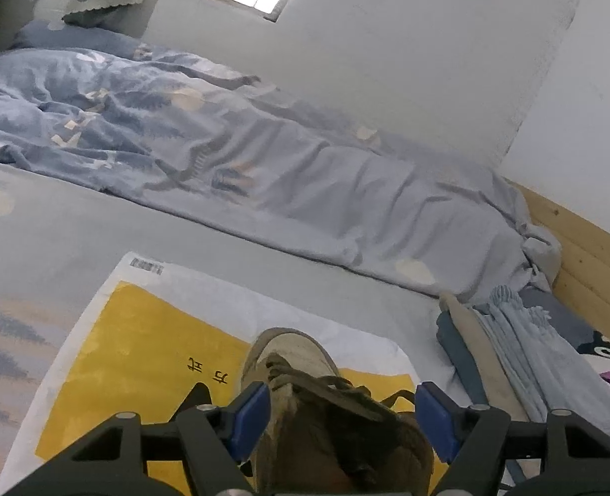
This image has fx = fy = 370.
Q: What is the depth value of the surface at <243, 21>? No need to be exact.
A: roughly 118cm
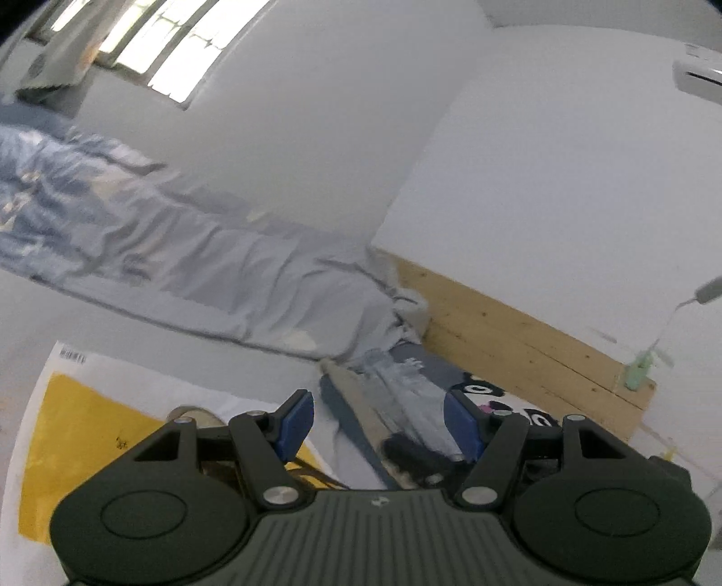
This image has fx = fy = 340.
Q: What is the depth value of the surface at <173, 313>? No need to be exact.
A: roughly 60cm
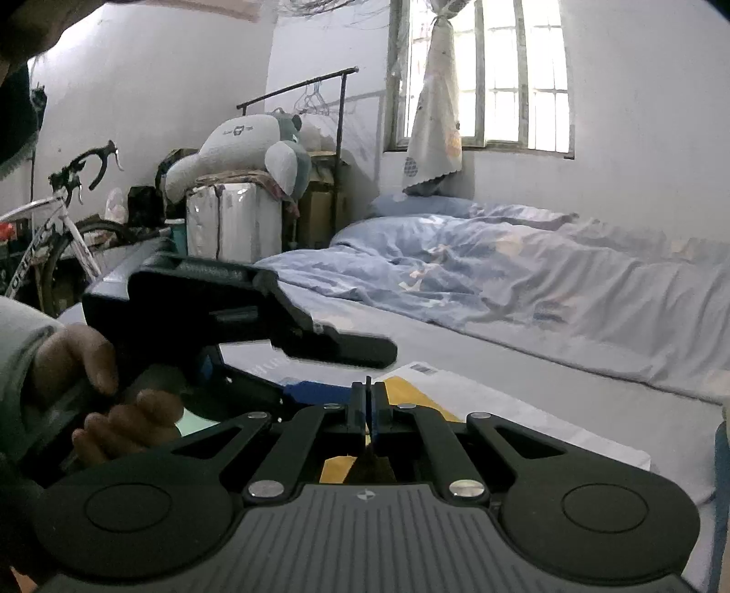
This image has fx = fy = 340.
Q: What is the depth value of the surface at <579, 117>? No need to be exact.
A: roughly 103cm
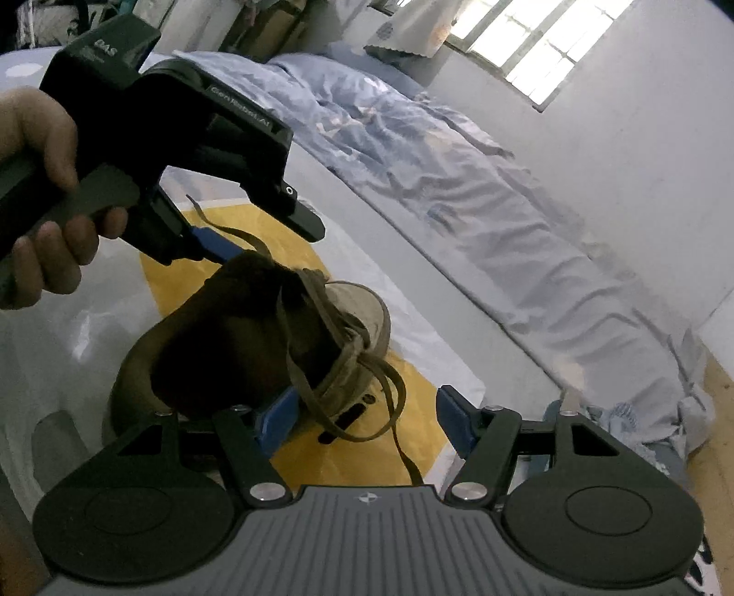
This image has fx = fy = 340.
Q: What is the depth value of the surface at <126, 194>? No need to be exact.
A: roughly 13cm
